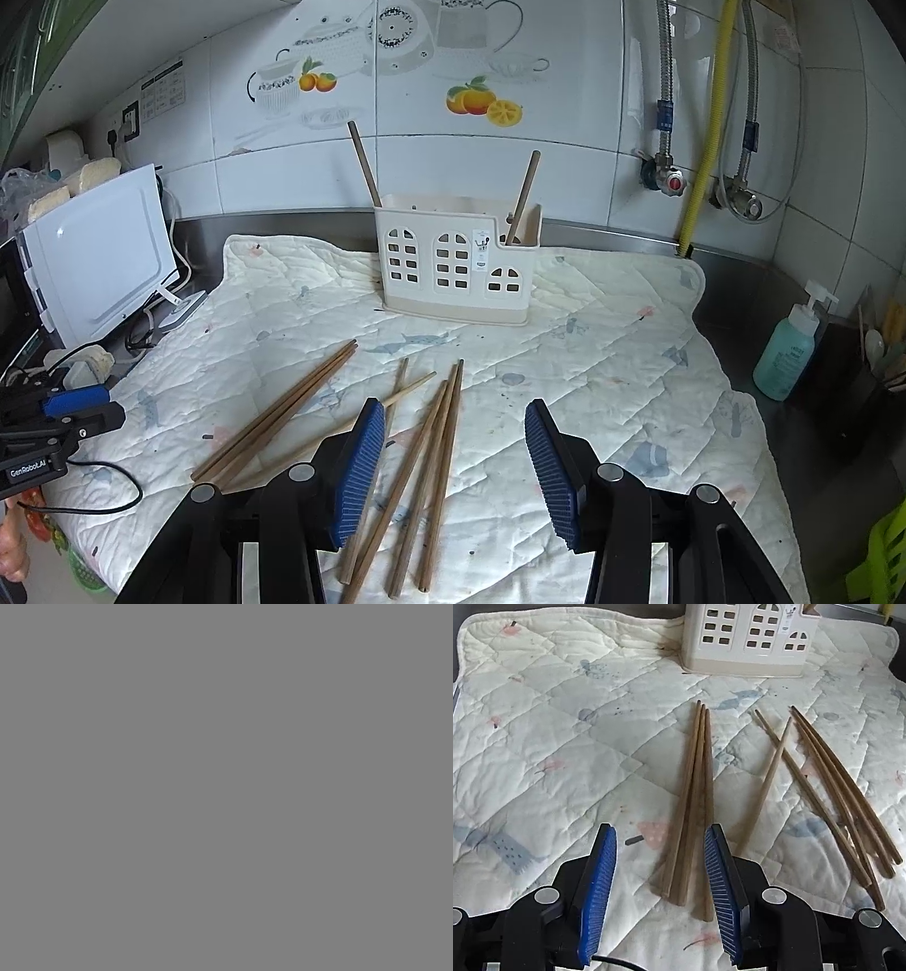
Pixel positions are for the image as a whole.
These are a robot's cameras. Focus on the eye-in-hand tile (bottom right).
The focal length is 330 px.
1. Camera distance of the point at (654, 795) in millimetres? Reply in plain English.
The point at (654, 795) is at a depth of 278 mm.
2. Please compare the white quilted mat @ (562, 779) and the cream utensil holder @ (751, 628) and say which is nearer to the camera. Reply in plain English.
Between the white quilted mat @ (562, 779) and the cream utensil holder @ (751, 628), the one more in the foreground is the white quilted mat.
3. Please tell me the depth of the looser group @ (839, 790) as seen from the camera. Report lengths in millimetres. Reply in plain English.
Looking through the camera, the looser group @ (839, 790) is about 304 mm away.
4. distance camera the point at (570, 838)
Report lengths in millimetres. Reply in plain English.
The range from the camera to the point at (570, 838) is 238 mm.
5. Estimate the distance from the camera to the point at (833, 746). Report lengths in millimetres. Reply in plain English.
Looking through the camera, the point at (833, 746) is about 353 mm away.
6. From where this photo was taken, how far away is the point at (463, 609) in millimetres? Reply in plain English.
Measured from the camera, the point at (463, 609) is 353 mm away.
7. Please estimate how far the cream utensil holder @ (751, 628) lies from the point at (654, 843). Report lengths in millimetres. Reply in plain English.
The straight-line distance between the cream utensil holder @ (751, 628) and the point at (654, 843) is 309 mm.
